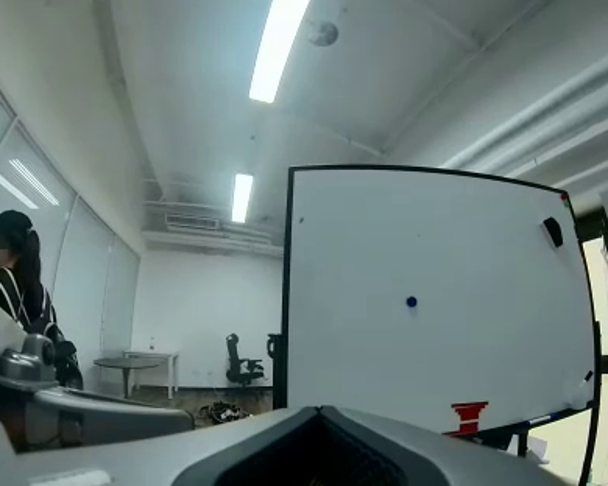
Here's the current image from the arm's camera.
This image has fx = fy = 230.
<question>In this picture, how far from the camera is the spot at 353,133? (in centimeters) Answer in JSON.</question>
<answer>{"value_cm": 269.5}</answer>
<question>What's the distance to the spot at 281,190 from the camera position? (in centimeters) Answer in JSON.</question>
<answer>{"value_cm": 381.6}</answer>
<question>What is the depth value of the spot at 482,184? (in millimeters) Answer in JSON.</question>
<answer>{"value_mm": 788}</answer>
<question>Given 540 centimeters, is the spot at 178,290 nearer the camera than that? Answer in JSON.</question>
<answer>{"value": true}</answer>
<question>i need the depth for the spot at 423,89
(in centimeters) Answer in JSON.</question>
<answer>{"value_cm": 203.1}</answer>
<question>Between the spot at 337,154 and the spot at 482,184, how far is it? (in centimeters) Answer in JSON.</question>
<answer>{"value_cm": 243.0}</answer>
